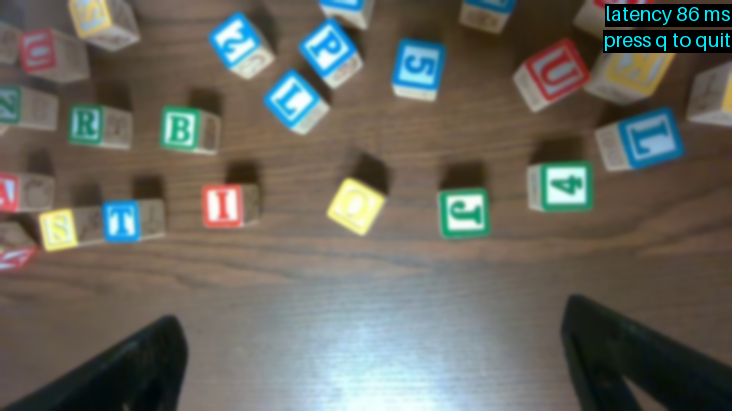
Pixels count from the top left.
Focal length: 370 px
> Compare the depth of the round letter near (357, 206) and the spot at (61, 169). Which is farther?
The spot at (61, 169).
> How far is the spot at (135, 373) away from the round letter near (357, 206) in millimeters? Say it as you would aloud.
One hundred eighty-two millimetres.
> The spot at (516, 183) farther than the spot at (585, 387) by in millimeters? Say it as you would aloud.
One hundred seventy-six millimetres.
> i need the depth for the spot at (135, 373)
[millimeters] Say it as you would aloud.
Seventy-six millimetres.
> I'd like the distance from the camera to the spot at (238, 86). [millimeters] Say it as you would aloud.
Two hundred ninety millimetres.
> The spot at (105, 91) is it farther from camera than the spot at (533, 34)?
Yep.
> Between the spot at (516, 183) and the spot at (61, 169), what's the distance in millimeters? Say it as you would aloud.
Three hundred seventy-five millimetres.
